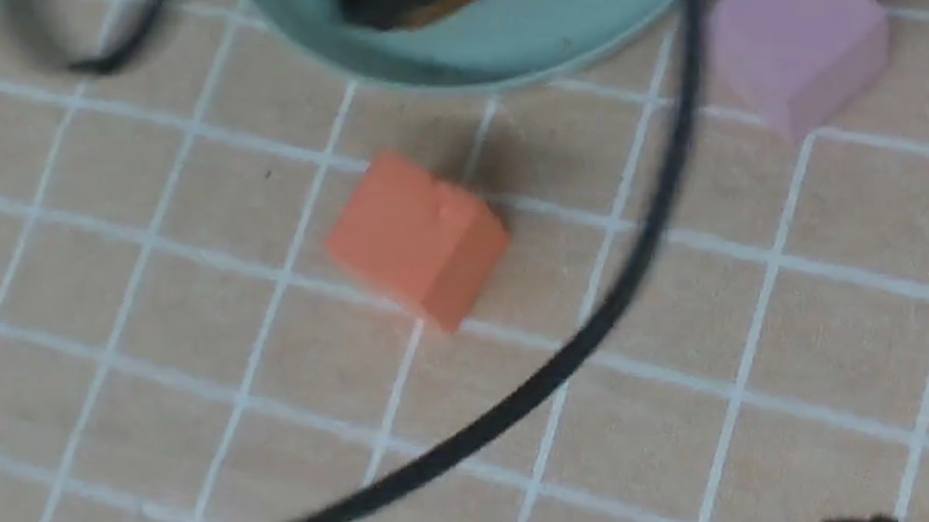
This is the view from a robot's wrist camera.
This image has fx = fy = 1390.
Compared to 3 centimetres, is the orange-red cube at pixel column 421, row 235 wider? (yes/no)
yes
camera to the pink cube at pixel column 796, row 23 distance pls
37.7 centimetres
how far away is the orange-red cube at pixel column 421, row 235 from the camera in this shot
39.3 centimetres
